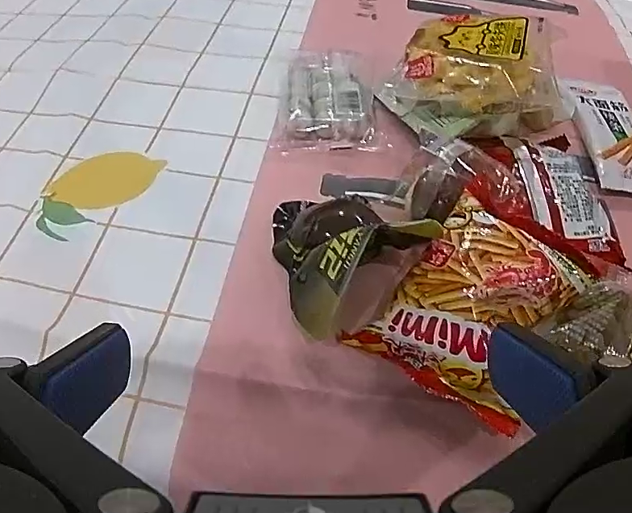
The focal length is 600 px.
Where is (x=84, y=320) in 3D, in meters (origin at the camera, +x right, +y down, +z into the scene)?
(-0.107, 0.031, 0.266)

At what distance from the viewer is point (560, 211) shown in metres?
0.30

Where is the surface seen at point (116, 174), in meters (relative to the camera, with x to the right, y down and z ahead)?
(-0.116, -0.046, 0.333)

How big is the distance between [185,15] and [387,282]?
0.31 metres

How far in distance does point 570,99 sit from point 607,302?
20.5 centimetres

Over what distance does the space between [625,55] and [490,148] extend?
0.828ft

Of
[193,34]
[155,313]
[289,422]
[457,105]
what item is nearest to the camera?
[289,422]

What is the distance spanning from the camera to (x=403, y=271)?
0.28 meters

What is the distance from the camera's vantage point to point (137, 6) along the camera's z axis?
1.544 feet

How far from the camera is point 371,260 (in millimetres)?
283

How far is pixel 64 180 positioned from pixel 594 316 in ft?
0.94

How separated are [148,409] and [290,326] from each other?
74 mm

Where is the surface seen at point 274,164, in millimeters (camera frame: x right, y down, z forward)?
(-24, -53, 345)

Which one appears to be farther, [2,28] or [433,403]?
[2,28]

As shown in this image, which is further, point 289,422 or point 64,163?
point 64,163

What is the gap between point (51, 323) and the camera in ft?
0.86

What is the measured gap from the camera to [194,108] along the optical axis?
378 millimetres

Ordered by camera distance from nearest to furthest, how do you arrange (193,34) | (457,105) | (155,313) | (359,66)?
(155,313), (457,105), (359,66), (193,34)

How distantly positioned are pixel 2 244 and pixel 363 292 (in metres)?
0.19

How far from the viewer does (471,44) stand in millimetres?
327

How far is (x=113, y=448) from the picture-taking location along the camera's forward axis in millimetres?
227

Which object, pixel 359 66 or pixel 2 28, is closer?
pixel 359 66

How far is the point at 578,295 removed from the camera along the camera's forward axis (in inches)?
9.72
